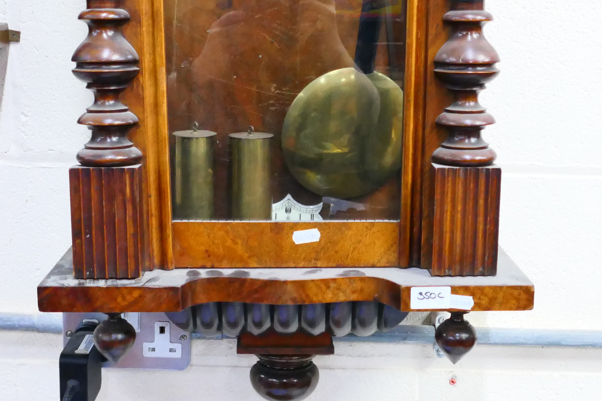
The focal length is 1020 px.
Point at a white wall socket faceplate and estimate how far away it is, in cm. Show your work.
Position in the image: (145, 341)
Endpoints: (62, 318), (189, 353)
Size in pixels = √((189 − 62)² + (353 − 318)²) = 132 px
Real size ≈ 15.6 cm
Distance from the camera = focal length × real size / size in pixels = 1020 × 15.6 / 132 = 120.5 cm
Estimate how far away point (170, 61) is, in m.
0.979
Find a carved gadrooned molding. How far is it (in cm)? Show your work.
Position in the image: (289, 319)
Endpoints: (170, 317), (407, 314)
Size in pixels = √((407 − 170)² + (317 − 314)²) = 237 px
Real size ≈ 23.6 cm
Distance from the camera = focal length × real size / size in pixels = 1020 × 23.6 / 237 = 101.6 cm
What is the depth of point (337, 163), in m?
1.011
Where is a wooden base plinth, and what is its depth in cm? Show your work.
Position in the image: (106, 222)
Endpoints: (105, 168), (107, 277)
Size in pixels = √((107 − 105)² + (277 − 168)²) = 109 px
Real size ≈ 10.3 cm
Distance from the camera = focal length × real size / size in pixels = 1020 × 10.3 / 109 = 96.4 cm
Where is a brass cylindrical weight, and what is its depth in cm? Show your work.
Position in the image: (194, 174)
Endpoints: (191, 219), (195, 130)
Size in pixels = √((195 − 191)² + (219 − 130)²) = 89 px
Real size ≈ 8.7 cm
Distance from the camera = focal length × real size / size in pixels = 1020 × 8.7 / 89 = 99.7 cm
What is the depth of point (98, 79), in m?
0.938
